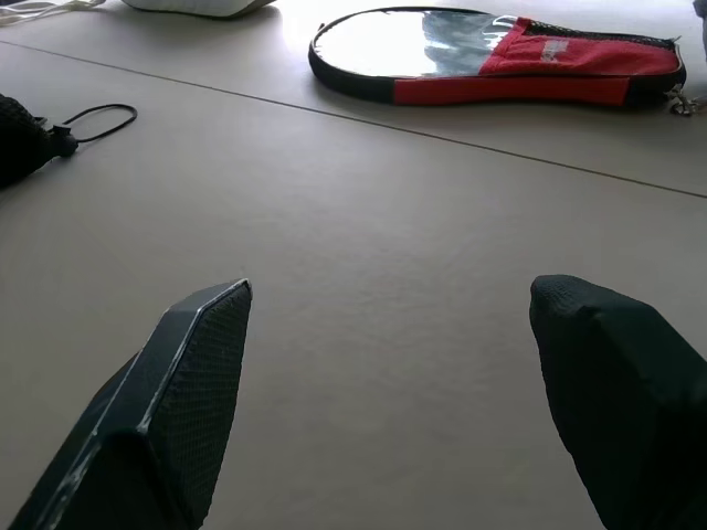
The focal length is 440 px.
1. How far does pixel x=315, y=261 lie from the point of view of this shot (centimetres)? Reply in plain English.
I'd estimate 18.7 cm.
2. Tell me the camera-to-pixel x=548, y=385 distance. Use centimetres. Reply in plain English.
Its depth is about 8.8 cm.
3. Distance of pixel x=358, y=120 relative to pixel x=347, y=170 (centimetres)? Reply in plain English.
approx 6.3 cm
